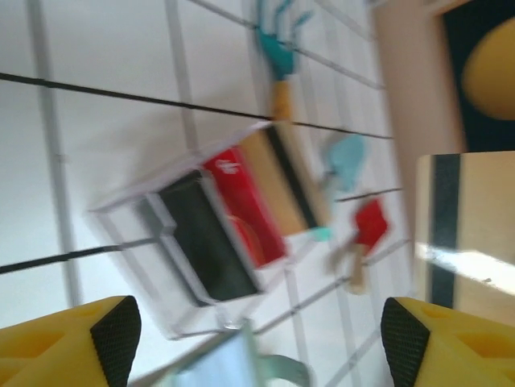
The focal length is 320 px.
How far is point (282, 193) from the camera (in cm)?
23.5
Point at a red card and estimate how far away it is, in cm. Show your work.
Pixel: (256, 227)
Endpoints: (218, 153), (275, 259)
Apparent size = sqrt((275 - 218)^2 + (259 - 153)^2) = 120 px
True size: about 8.5 cm
Distance = focal length * true size / apparent size = 320 * 8.5 / 120 = 22.7 cm
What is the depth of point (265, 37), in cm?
34.3
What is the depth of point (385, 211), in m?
0.511
